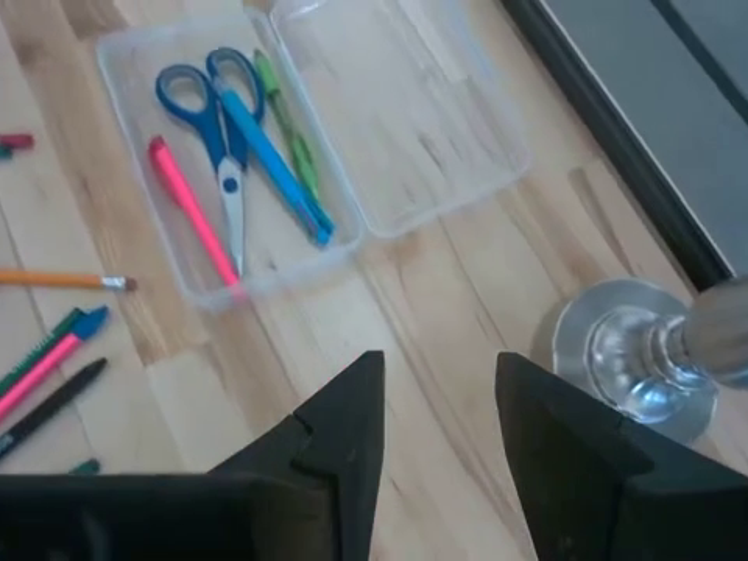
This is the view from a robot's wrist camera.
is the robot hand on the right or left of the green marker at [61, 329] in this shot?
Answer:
right
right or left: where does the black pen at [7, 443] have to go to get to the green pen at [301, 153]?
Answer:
right
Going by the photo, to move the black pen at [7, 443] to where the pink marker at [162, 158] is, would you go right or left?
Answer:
right
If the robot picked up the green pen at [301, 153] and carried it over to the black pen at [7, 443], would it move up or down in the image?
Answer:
down
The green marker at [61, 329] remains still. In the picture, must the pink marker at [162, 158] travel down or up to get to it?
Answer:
down
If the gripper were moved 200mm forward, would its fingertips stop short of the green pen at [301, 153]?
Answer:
yes
